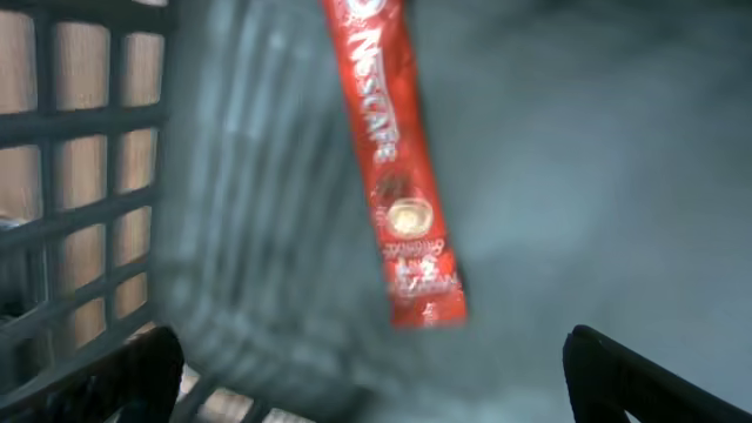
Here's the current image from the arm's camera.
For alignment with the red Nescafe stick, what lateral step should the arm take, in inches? 0.4 inches right, roughly.
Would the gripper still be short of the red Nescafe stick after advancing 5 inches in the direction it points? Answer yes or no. no
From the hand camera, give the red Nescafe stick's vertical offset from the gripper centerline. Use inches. Moving 0.6 inches up aligns it.
